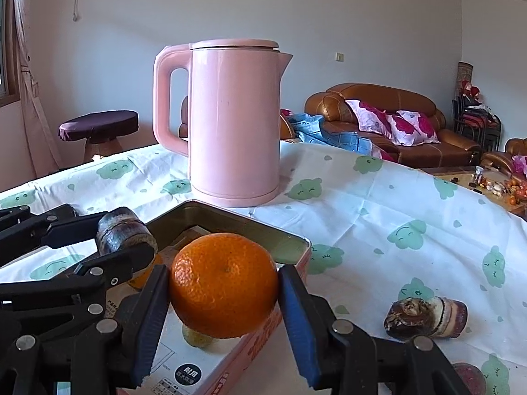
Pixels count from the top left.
How wide must the gripper open to fit around the small orange fruit seen at 222,275? Tell me briefly.
4.3 centimetres
